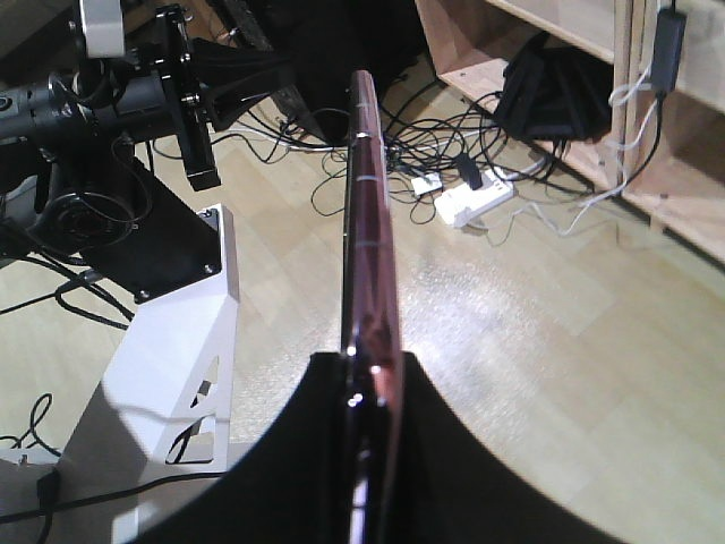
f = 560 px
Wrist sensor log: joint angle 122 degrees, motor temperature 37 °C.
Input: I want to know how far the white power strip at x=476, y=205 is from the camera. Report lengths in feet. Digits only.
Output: 4.5
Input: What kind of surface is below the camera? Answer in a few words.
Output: A light wood-look floor
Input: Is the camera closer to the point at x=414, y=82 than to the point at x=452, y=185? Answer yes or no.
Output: no
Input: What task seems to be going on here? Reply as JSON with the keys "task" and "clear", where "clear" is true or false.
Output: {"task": "unknown", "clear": false}
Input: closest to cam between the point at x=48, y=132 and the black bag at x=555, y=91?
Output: point at x=48, y=132
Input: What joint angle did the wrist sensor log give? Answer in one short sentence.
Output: The joint angle was 122 degrees.
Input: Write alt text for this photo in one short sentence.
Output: A shiny, dark pinkish gripper part points out over a room with tangled cables and black and white equipment.
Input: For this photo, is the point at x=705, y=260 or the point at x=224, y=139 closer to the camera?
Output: point at x=705, y=260
